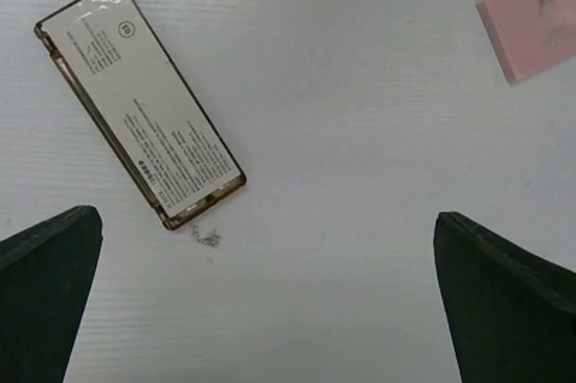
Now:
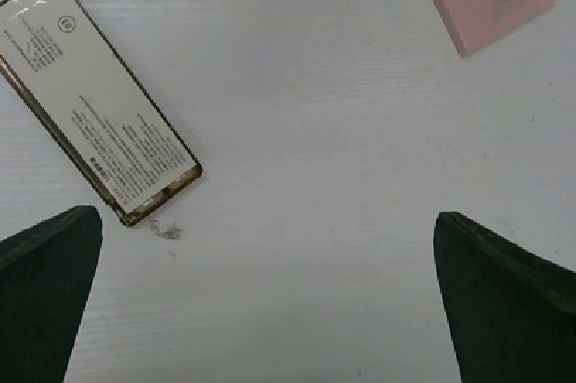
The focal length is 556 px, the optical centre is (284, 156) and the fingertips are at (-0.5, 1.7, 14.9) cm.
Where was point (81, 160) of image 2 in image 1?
[130, 162]
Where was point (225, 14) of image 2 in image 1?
[278, 29]
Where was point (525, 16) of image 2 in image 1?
out of view
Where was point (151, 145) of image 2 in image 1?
[198, 152]
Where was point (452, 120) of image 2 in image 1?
[496, 147]
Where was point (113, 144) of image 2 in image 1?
[162, 149]
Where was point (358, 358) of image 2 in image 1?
[386, 379]
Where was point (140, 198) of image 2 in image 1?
[184, 203]
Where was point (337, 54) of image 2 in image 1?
[385, 74]
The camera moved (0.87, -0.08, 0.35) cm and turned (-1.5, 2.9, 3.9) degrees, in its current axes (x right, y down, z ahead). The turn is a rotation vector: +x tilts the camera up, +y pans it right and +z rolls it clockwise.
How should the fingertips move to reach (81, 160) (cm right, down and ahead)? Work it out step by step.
Same point in image 1: (130, 162)
Lens distortion: small
Corrected for the turn = (130, 162) rotated by (1.5, -2.9, -3.9) degrees = (100, 159)
Disparity in x = 100 - 81 = 19 px
Pixels from centre = 100 - 284 = -184 px
Depth = (focal length · move right - pixels from centre · move ahead) / disparity = (556 · 0.87 - (-184) · 0.35) / 19 = (483.72 - (-64.4)) / 19 = 548.12 / 19 = 28.8 cm
Right of the camera = (x - centre x) · depth / focal length = (81 - 284) · 28.8 / 556 = -10.5 cm
Down from the camera = (y - centre y) · depth / focal length = (160 - 156) · 28.8 / 556 = 0.2 cm
Offset = (right, down, depth) - fingertips = (-10.5, 0.2, 28.8) - (-0.5, 1.7, 14.9) = (-10.0, -1.5, 13.9) cm
Is that point where the fingertips would close? no
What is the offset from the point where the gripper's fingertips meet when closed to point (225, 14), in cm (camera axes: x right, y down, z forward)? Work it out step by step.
Same point in image 1: (278, 29)
Lens distortion: small
Corrected for the turn = (278, 29) rotated by (1.5, -2.9, -3.9) degrees = (241, 15)
Disparity in x = 241 - 225 = 16 px
Pixels from centre = 241 - 284 = -43 px
Depth = (focal length · move right - pixels from centre · move ahead) / disparity = (556 · 0.87 - (-43) · 0.35) / 16 = (483.72 - (-15.05)) / 16 = 498.77 / 16 = 31.2 cm
Right of the camera = (x - centre x) · depth / focal length = (225 - 284) · 31.2 / 556 = -3.3 cm
Down from the camera = (y - centre y) · depth / focal length = (14 - 156) · 31.2 / 556 = -8.0 cm
Offset = (right, down, depth) - fingertips = (-3.3, -8.0, 31.2) - (-0.5, 1.7, 14.9) = (-2.8, -9.7, 16.3) cm
Is that point where the fingertips would close? no
